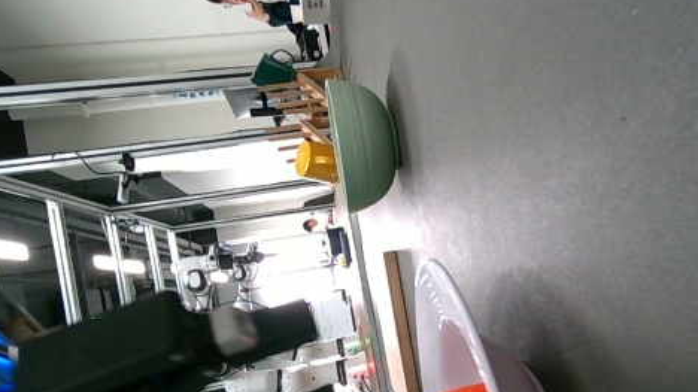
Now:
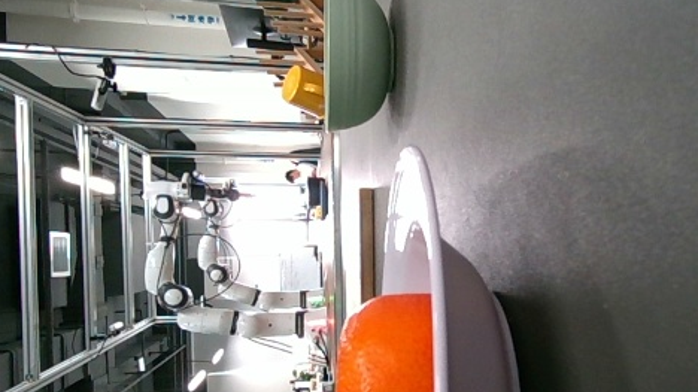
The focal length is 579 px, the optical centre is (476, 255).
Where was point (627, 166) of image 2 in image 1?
[599, 287]
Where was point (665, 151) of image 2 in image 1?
[622, 283]
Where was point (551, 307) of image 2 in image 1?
[564, 384]
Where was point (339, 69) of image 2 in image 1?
[350, 160]
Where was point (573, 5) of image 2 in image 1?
[540, 153]
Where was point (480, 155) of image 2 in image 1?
[489, 249]
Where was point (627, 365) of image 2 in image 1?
out of view
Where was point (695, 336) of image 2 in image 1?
out of view
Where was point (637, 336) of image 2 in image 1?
out of view
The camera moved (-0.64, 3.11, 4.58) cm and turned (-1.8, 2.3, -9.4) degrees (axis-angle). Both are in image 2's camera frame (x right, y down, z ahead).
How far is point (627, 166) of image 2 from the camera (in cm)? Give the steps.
Same point in image 1: (599, 287)
Lens distortion: small
With the camera's turn undone = (599, 287) rotated by (1.8, -2.3, 9.4) degrees = (569, 286)
Shift in y = 286 − 166 = 120 px
Pixels from centre = 286 − 255 = 31 px
Depth = (focal length × move down − pixels from centre × move ahead) ÷ shift = (579 × 3.11 − 31 × 4.58) ÷ 120 = (1800.69 − 141.98) ÷ 120 = 1658.71 ÷ 120 = 13.8 cm
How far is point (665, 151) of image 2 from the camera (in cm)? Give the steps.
Same point in image 1: (622, 283)
Lens distortion: small
With the camera's turn undone = (622, 283) rotated by (1.8, -2.3, 9.4) degrees = (592, 286)
Shift in y = 286 − 151 = 135 px
Pixels from centre = 286 − 255 = 31 px
Depth = (focal length × move down − pixels from centre × move ahead) ÷ shift = (579 × 3.11 − 31 × 4.58) ÷ 135 = (1800.69 − 141.98) ÷ 135 = 1658.71 ÷ 135 = 12.3 cm
